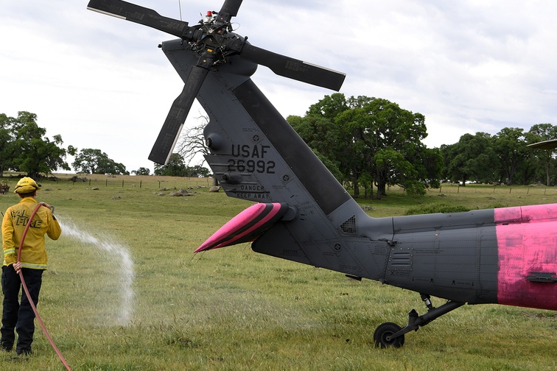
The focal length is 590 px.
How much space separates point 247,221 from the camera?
28.9 ft

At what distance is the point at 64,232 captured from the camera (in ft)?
80.6

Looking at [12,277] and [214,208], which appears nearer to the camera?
[12,277]

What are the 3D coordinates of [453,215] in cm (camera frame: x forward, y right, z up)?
(904, 271, -46)

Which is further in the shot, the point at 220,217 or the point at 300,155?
the point at 220,217

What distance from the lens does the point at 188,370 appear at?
7150mm

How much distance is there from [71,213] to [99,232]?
11755 millimetres

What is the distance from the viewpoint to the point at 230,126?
9628 millimetres

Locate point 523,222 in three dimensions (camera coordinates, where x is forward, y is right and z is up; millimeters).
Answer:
(8575, 3612, -548)

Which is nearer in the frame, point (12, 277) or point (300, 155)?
point (12, 277)

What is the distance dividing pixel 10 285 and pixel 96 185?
6130cm

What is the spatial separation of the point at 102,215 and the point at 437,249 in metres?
29.9

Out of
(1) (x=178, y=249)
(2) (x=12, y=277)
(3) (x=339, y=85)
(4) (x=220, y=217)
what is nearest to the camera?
(2) (x=12, y=277)

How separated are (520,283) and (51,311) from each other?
776 cm

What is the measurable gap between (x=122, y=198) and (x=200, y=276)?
128ft

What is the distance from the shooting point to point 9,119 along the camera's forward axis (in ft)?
247

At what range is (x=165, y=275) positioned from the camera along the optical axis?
15242 mm

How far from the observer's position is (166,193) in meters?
59.0

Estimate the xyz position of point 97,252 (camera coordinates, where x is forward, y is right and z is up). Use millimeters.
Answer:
(19793, -6044, -2257)

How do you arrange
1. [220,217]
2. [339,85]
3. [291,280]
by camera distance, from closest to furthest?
[339,85], [291,280], [220,217]

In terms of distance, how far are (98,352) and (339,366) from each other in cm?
318

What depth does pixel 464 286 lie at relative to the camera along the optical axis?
8.54 m

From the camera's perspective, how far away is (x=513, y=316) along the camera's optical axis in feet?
37.1
